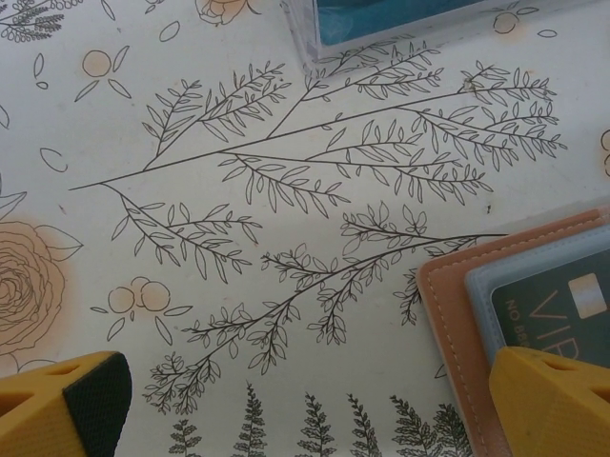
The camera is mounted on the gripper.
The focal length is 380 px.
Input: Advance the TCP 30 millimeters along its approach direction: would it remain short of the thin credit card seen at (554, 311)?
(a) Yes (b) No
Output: b
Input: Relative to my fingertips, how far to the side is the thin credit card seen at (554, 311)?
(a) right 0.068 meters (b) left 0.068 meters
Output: a
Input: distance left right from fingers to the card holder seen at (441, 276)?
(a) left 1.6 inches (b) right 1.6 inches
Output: b
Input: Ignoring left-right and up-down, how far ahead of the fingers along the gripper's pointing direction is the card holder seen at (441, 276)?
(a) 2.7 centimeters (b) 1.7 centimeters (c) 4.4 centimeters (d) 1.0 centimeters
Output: a
